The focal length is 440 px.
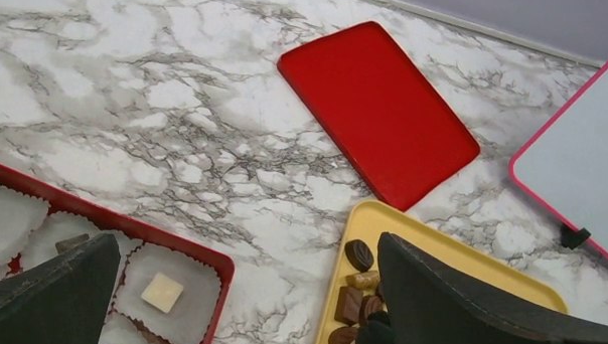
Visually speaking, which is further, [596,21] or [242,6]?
[596,21]

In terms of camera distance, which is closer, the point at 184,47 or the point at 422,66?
the point at 184,47

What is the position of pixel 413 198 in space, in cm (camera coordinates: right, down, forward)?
(13.2, 3.3, 54.4)

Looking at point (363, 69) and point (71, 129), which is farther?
point (363, 69)

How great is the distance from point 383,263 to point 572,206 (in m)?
0.564

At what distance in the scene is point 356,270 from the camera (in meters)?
0.467

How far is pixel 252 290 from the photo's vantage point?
0.414 metres

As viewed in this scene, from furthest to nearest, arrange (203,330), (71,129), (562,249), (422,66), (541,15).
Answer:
(541,15) → (422,66) → (562,249) → (71,129) → (203,330)

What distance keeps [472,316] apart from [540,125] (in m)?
0.739

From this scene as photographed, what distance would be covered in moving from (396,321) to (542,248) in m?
0.555

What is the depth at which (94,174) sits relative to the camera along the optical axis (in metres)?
0.402

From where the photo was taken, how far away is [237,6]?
0.582 metres

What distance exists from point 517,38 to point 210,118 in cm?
62.0

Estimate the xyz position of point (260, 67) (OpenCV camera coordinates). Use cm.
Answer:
(-5.6, -13.0, 54.8)

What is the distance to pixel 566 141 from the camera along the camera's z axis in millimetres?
591

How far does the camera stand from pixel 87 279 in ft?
0.378

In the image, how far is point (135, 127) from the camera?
442 mm

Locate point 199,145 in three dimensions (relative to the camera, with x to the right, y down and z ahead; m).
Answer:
(-0.113, -0.029, 0.463)

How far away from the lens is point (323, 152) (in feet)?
1.726

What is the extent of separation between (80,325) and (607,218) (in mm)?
668

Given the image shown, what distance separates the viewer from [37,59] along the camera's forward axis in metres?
0.432

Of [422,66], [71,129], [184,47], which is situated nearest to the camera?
[71,129]

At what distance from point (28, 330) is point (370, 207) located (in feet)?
1.457
